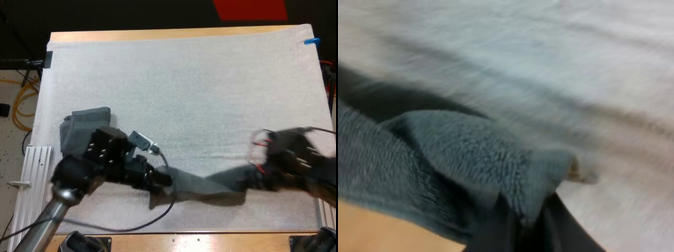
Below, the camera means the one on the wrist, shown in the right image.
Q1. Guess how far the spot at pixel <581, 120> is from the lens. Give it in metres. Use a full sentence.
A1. The camera sees the spot at pixel <581, 120> at a depth of 0.346 m.

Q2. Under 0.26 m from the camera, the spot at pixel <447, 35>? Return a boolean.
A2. false

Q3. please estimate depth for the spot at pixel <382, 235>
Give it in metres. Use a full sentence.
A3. The image puts the spot at pixel <382, 235> at a depth of 0.433 m.

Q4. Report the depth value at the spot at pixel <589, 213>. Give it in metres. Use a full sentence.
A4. From the lens, the spot at pixel <589, 213> is about 0.352 m away.

